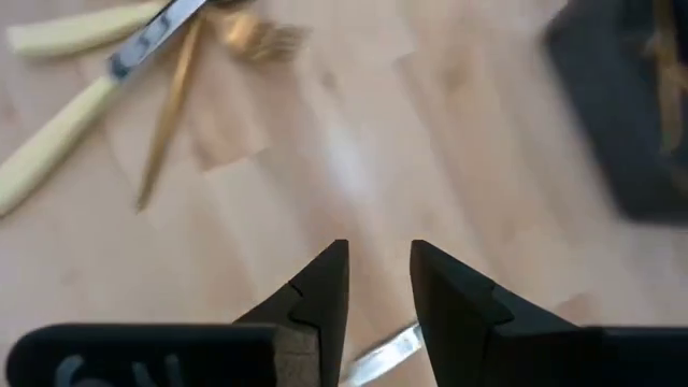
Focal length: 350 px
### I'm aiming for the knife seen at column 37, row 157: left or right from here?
left

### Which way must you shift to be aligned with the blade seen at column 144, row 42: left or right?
left

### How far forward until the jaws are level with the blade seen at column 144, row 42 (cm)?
13.7

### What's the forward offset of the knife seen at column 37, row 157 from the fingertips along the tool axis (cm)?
10.8

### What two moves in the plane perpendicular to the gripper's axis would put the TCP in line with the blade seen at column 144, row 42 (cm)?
13.8 to the left; 6.9 up

